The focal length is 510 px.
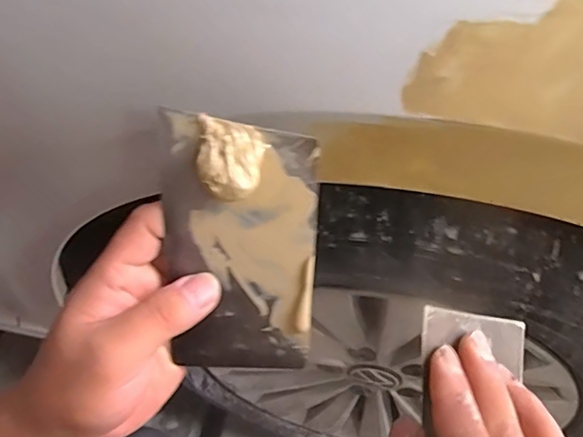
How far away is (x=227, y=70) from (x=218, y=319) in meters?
0.13

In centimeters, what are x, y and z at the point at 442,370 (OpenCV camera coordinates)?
(6.8, 6.9, 22.8)

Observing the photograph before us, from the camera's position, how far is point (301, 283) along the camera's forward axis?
0.26 meters

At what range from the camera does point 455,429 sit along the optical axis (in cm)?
21.1

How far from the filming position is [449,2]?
0.23m

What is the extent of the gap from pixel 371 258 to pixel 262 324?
150 millimetres

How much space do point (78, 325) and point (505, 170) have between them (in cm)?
22.6

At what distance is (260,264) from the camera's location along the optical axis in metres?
0.26

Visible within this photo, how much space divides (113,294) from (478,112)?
198 millimetres

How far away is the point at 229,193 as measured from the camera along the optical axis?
0.753 feet

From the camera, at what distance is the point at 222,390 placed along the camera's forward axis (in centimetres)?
71.9

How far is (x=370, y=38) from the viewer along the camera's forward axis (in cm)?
25.1

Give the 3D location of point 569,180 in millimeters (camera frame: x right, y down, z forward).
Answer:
(145, -20, 261)

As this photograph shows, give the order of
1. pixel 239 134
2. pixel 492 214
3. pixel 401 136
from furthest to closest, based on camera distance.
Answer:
pixel 492 214
pixel 401 136
pixel 239 134

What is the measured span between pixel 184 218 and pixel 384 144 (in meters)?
0.11

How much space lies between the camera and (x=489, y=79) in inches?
9.57

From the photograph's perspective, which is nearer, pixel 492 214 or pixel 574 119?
pixel 574 119

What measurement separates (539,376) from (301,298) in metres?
0.34

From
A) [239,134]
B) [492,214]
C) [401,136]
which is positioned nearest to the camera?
[239,134]

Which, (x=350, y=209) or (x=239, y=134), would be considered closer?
(x=239, y=134)

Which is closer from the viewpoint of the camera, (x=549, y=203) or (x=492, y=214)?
(x=549, y=203)

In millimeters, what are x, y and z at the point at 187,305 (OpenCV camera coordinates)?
(-50, 42, 245)

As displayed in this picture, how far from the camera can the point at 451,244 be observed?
37.5cm
